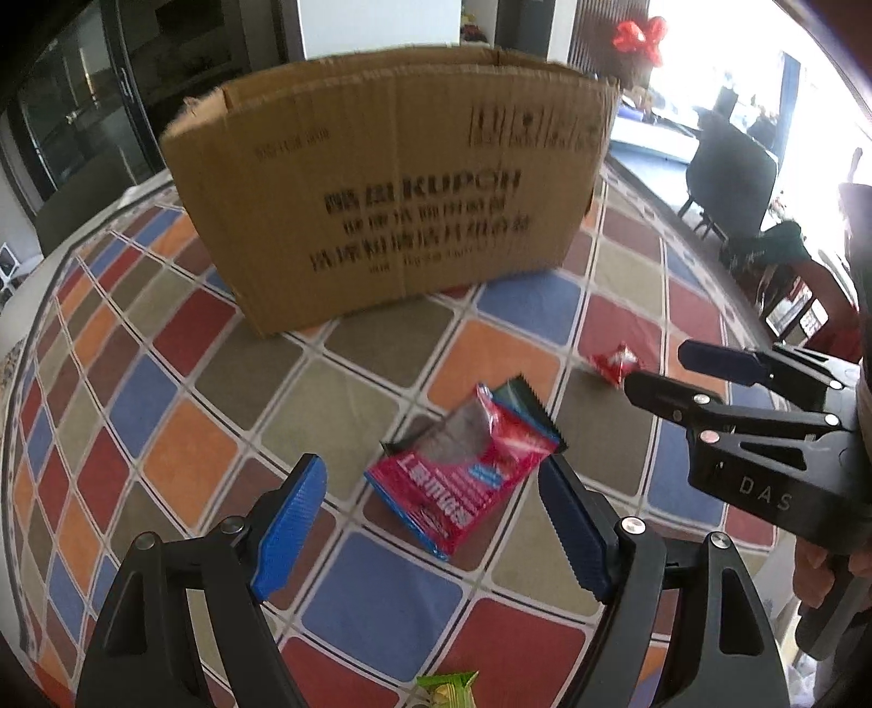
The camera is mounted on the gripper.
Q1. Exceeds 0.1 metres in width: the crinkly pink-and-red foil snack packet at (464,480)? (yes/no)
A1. no

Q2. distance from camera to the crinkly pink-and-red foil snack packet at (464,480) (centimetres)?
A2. 14.4 centimetres

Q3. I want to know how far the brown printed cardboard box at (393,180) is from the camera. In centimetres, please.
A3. 13.7 centimetres

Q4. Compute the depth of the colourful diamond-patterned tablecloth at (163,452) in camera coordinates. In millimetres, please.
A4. 168 millimetres

